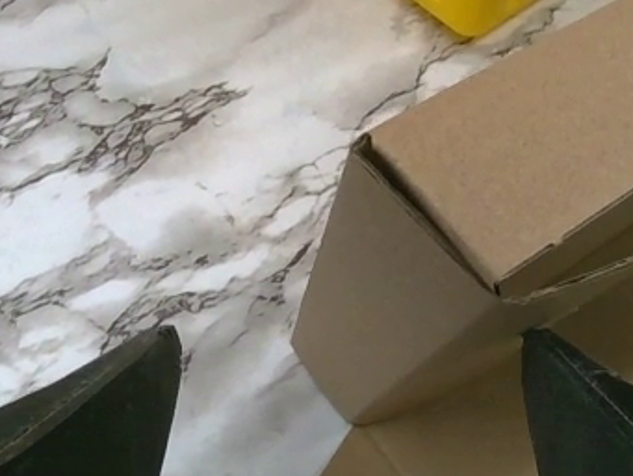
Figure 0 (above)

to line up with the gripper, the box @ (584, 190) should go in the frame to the left.
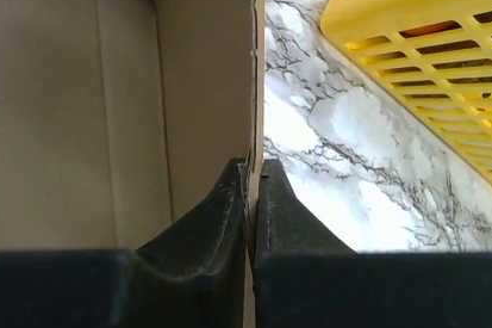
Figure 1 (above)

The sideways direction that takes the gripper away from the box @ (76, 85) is right.
